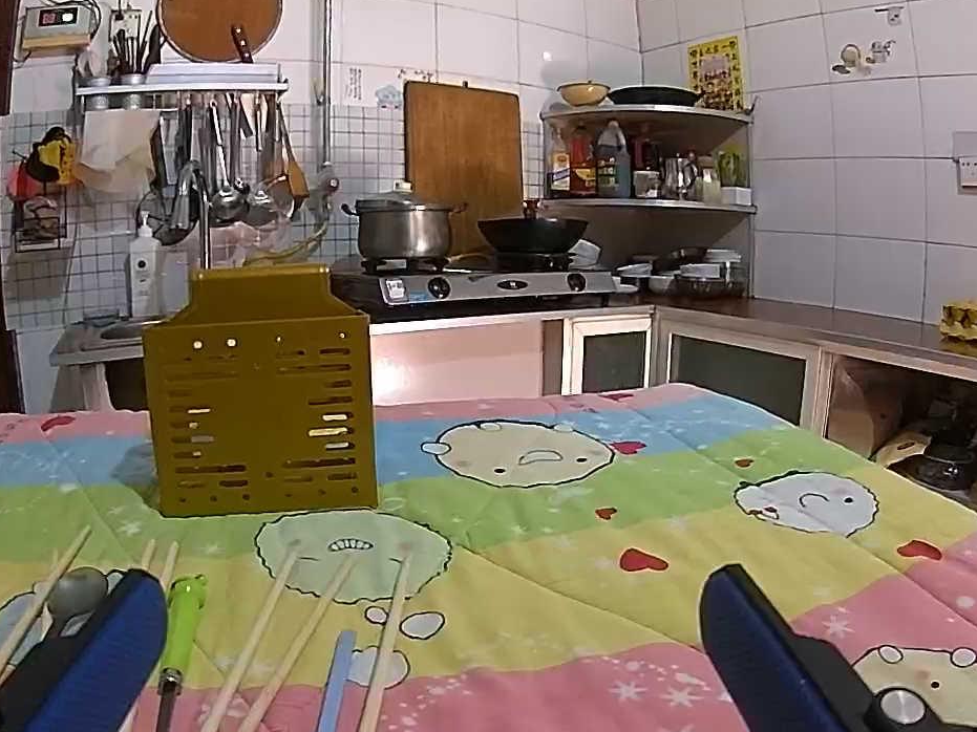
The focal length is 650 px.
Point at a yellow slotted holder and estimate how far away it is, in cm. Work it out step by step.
Position in the image: (260, 408)
Opposite edges: (148, 396), (370, 384)
Apparent span = sqrt((370 - 148)**2 + (396 - 384)**2) = 222 px
True span ~ 14.9 cm
Distance = focal length * true span / apparent span = 650 * 14.9 / 222 = 43.6 cm
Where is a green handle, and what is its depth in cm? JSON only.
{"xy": [185, 593], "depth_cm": 30.0}
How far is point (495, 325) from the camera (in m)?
1.579
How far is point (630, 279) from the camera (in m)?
2.175
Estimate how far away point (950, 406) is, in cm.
128.7
